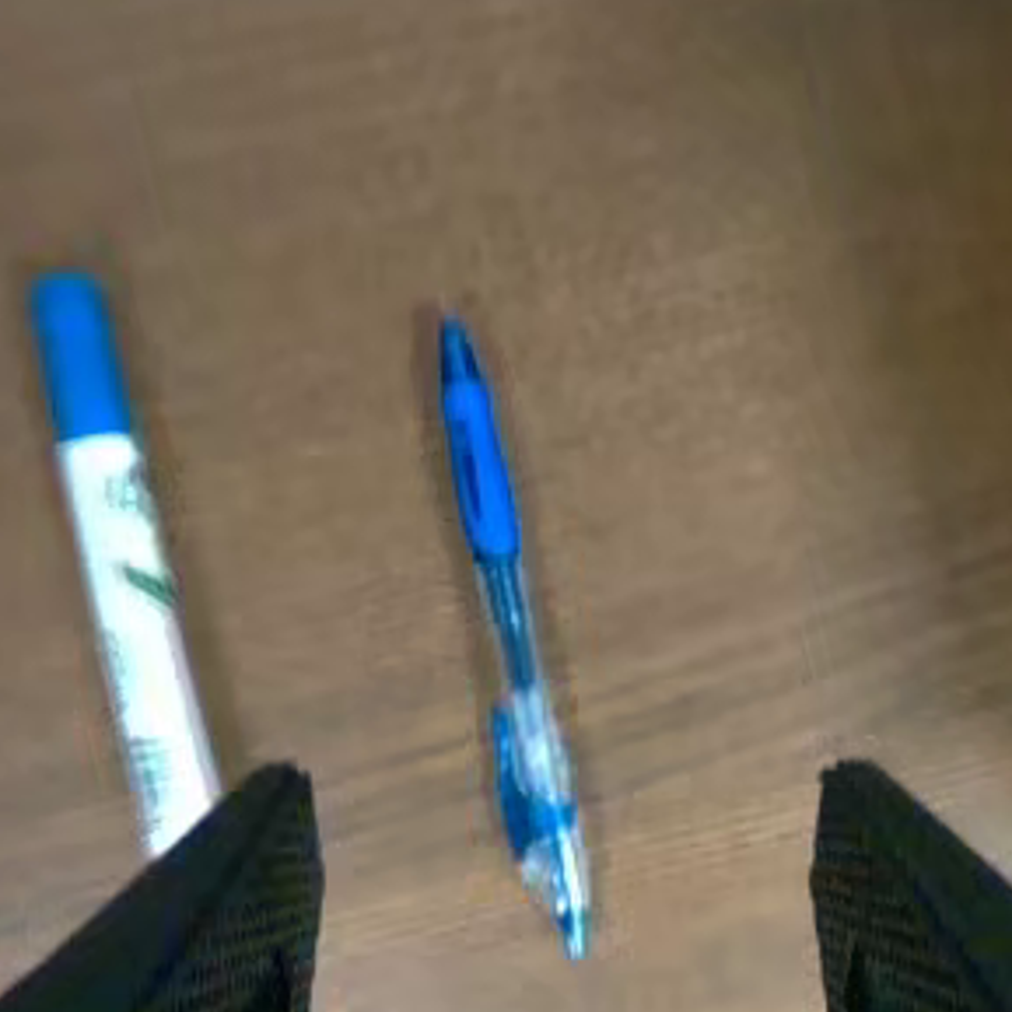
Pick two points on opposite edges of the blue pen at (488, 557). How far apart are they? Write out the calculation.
True size: about 14.7 cm
Endpoints: (442, 324), (567, 953)
Apparent size = sqrt((567 - 442)^2 + (953 - 324)^2) = 641 px
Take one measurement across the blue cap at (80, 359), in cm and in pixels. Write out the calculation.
True size: about 3.9 cm
Endpoints: (64, 270), (93, 432)
Apparent size = sqrt((93 - 64)^2 + (432 - 270)^2) = 165 px
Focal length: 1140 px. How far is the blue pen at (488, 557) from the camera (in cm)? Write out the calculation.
Depth = focal length * true size / apparent size = 1140 * 14.7 / 641 = 26.1 cm
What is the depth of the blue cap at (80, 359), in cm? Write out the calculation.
Depth = focal length * true size / apparent size = 1140 * 3.9 / 165 = 26.9 cm
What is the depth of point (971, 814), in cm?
26.0
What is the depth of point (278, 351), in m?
0.272
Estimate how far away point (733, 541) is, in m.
0.266
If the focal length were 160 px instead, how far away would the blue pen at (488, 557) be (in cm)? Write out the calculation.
Depth = focal length * true size / apparent size = 160 * 14.7 / 641 = 3.7 cm
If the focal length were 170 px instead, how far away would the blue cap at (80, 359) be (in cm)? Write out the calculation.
Depth = focal length * true size / apparent size = 170 * 3.9 / 165 = 4.0 cm
